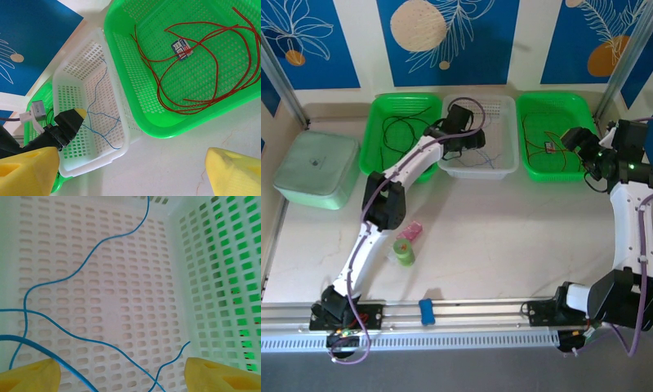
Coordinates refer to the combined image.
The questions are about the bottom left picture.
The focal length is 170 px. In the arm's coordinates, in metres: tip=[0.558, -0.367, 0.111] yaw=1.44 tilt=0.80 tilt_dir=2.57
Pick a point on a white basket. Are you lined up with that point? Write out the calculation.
White basket: at (123, 298)
Going straight down, the gripper lands at: (88, 359)
Error right in the image ≈ 0.035 m
Error up in the image ≈ 0.062 m
Image right, in the arm's axes = (cos(yaw), sin(yaw)) = (cos(1.44), sin(1.44)) = (0.130, 0.991)
Image up, in the arm's axes = (-sin(yaw), cos(yaw)) = (-0.991, 0.130)
Move = error right × image right + error up × image up = 0.035 × (0.130, 0.991) + 0.062 × (-0.991, 0.130) = (-0.057, 0.043) m
Goal = tip + move = (0.558, -0.367) + (-0.057, 0.043) = (0.501, -0.324) m
Length of the move = √((-0.057)² + 0.043²) = 0.071 m
Lined up (within 0.02 m)? 0.071 ≥ 0.02, so no
